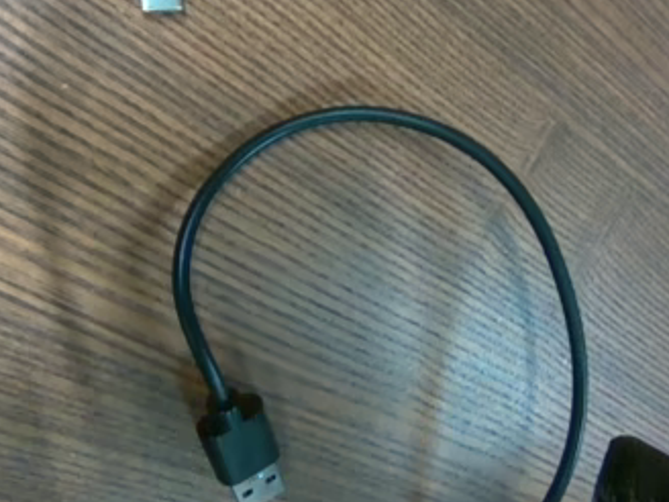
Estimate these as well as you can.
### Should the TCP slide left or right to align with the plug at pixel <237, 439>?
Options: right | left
left

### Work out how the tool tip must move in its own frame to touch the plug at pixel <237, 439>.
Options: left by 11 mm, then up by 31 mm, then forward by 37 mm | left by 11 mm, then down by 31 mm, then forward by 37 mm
left by 11 mm, then down by 31 mm, then forward by 37 mm

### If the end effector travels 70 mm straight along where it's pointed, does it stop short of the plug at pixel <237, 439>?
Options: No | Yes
No

